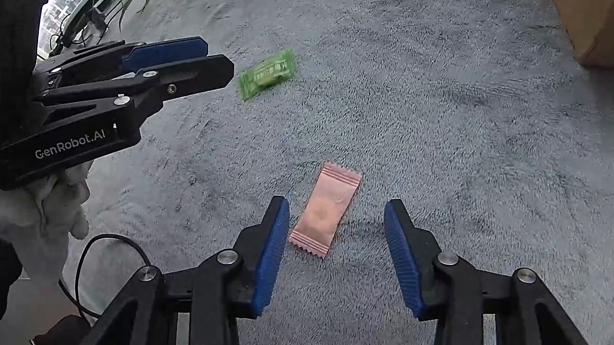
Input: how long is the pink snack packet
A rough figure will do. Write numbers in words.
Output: five centimetres
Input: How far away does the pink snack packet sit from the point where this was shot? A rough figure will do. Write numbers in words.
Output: fourteen centimetres
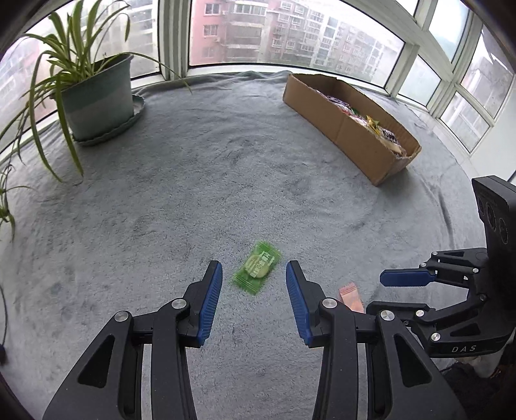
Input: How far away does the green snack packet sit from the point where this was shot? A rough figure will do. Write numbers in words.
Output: seventeen centimetres
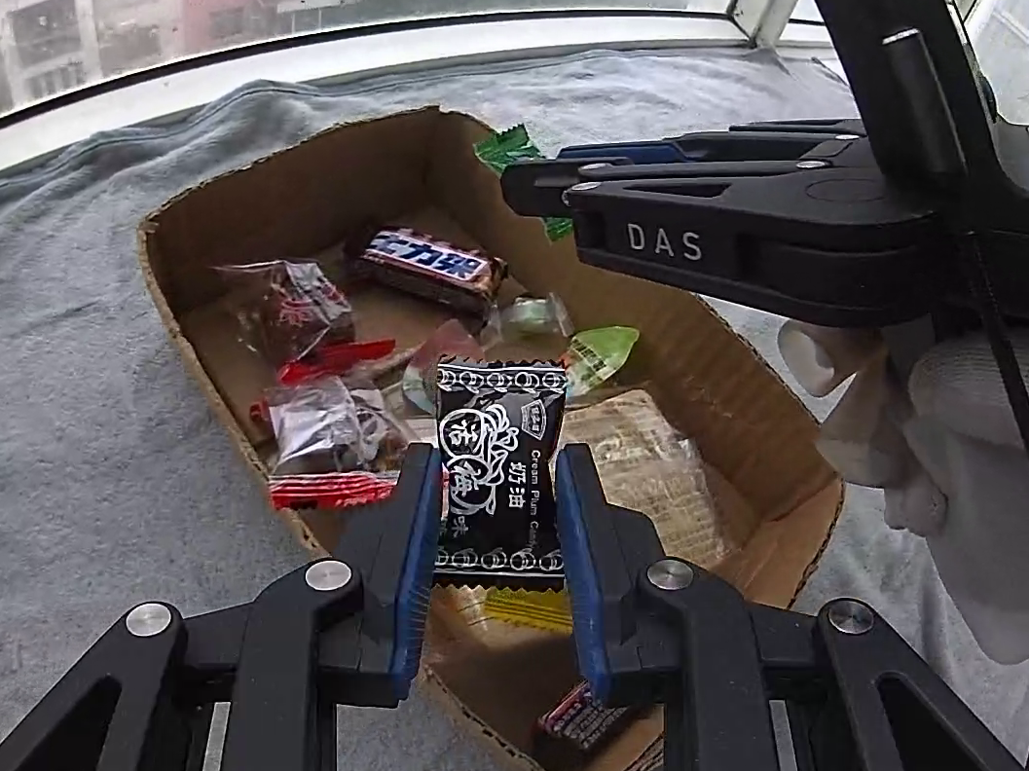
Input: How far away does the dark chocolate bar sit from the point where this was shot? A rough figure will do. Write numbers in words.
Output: twenty-seven centimetres
